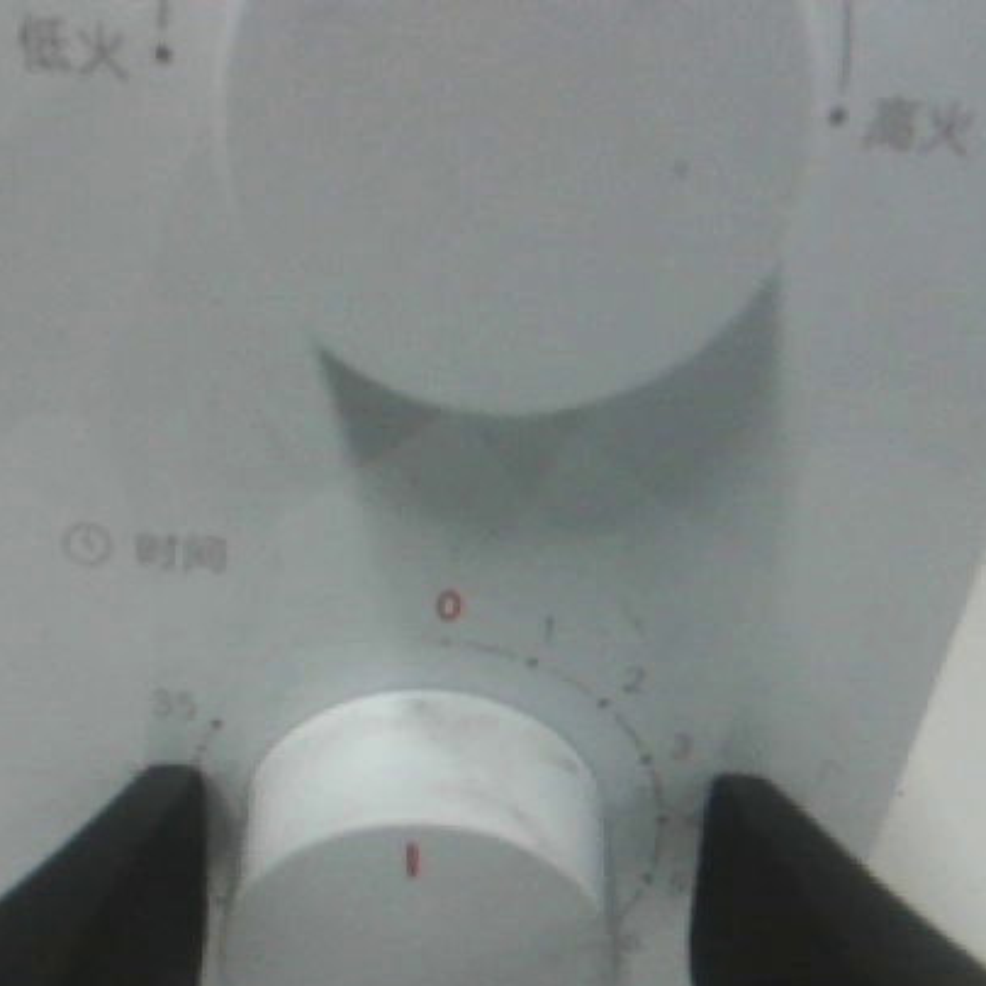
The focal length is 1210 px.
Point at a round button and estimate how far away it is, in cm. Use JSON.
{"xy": [512, 205], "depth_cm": 7.5}
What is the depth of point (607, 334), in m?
0.079
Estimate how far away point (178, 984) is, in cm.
12.2
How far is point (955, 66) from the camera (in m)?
0.087
